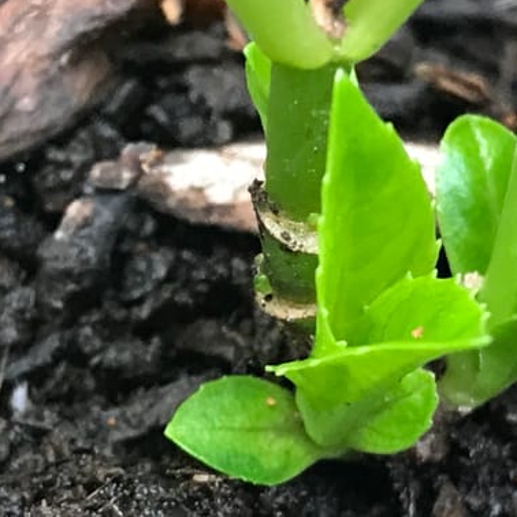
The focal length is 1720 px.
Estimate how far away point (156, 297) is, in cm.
19.9
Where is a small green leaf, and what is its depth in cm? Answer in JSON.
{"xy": [368, 215], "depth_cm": 14.9}
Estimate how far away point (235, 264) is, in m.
0.201
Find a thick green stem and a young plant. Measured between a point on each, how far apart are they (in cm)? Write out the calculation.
Thick green stem: at (292, 188), depth ~ 15.9 cm
Young plant: at (350, 320), depth ~ 15.8 cm
Difference in the image plane ~ 1.3 cm
Depth difference = 15.9 - 15.8 = 0.1 cm
Distance = sqrt(difference in the image plane**2 + depth difference**2) = sqrt(1.3**2 + 0.1**2) = 1.3 cm
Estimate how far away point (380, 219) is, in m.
0.150
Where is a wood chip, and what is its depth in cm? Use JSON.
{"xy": [219, 179], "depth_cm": 20.0}
